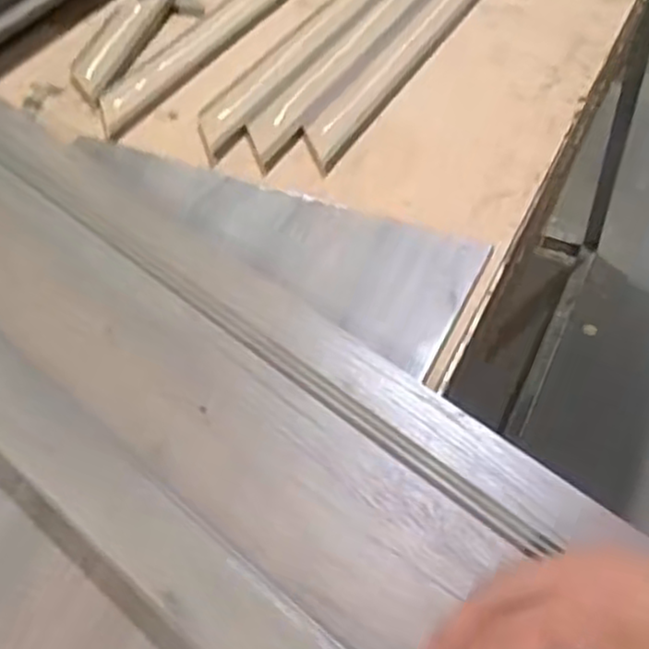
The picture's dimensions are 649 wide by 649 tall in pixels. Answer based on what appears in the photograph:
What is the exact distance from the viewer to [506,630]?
0.277 m

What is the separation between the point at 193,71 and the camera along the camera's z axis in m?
0.765

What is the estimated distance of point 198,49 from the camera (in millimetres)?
801

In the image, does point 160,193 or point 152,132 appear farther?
point 152,132

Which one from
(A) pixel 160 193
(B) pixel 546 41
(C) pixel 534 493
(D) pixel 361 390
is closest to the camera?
(C) pixel 534 493

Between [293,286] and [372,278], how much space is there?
5.6 cm

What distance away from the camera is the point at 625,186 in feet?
7.654

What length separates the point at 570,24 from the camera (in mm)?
804

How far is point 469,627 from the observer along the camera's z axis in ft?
0.955

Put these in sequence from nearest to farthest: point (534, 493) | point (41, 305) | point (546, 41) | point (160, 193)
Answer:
point (534, 493) < point (41, 305) < point (160, 193) < point (546, 41)

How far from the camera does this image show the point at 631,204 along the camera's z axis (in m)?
2.353

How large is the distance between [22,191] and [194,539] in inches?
13.90

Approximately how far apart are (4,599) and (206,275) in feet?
0.793

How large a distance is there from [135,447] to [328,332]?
0.445 ft

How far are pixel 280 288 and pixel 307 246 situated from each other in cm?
6.5

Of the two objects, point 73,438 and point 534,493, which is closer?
point 534,493

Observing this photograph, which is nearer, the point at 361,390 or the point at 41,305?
the point at 361,390

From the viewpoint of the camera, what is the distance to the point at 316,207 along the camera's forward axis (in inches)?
24.01

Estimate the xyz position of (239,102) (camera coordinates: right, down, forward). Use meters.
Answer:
(-0.067, -0.189, 0.713)

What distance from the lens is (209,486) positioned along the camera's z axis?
0.422 m

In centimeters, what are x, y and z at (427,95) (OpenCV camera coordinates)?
(10.3, -20.8, 72.2)

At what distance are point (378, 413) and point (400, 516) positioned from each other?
0.069 metres

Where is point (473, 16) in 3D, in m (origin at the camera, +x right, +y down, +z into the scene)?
(0.163, -0.316, 0.815)
